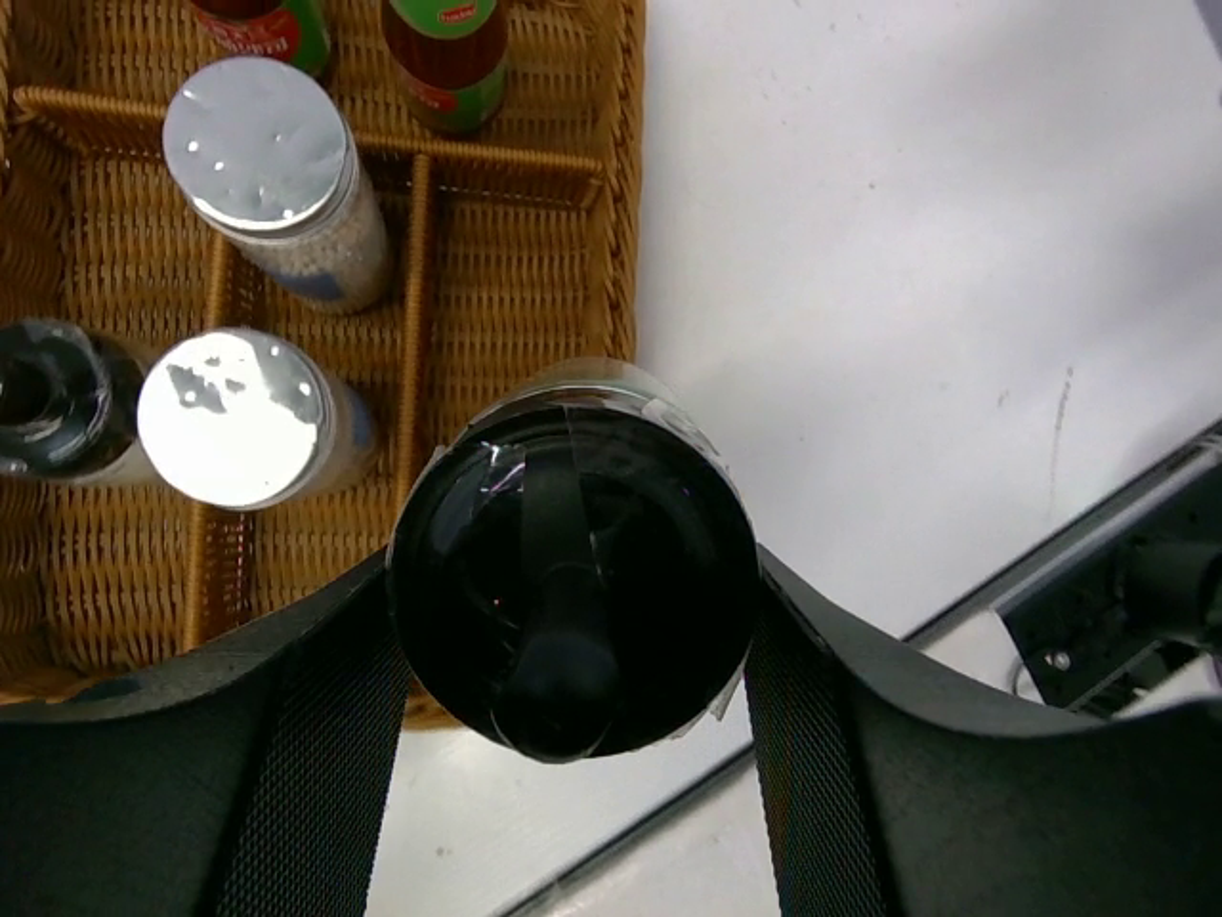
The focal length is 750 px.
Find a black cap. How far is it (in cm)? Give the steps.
Pixel: (575, 564)
Opposite edges: (405, 509), (743, 655)
Span in the image = √((743 - 405)² + (655 - 509)²) = 368 px
Physical span ≈ 5.7 cm
Depth = focal length · physical span / span in the image = 750 · 5.7 / 368 = 11.6 cm
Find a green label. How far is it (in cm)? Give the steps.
Pixel: (447, 109)
Opposite edges: (417, 103), (502, 92)
Span in the image = √((502 - 417)² + (103 - 92)²) = 86 px
Physical span ≈ 4.1 cm
Depth = focal length · physical span / span in the image = 750 · 4.1 / 86 = 35.8 cm
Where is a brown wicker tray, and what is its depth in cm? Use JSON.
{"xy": [510, 220], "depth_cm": 39.9}
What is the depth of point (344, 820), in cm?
10.5
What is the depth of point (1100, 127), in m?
0.471
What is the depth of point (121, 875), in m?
0.062
